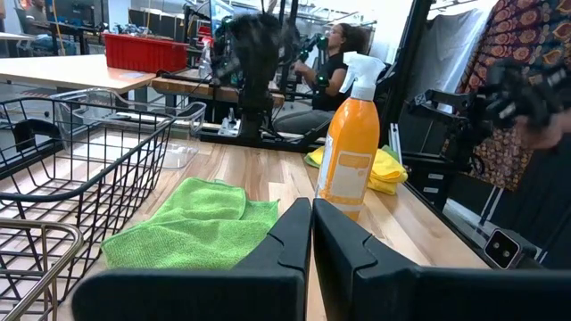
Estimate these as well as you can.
To aim the TCP right at the green towel seen at (209, 226), is that up or down in the image? Use a full sentence.

To point straight at the green towel seen at (209, 226), the robot's hand shifts in its camera picture down.

Please tell me the depth of the green towel seen at (209, 226) as seen from the camera. Use a full sentence.

The estimated depth of the green towel seen at (209, 226) from the camera is 14.5 inches.

Identify whether the green towel seen at (209, 226) is left or right of the gripper in the image. Use a full sentence.

To bring the tool in line with the green towel seen at (209, 226), nudge it left.

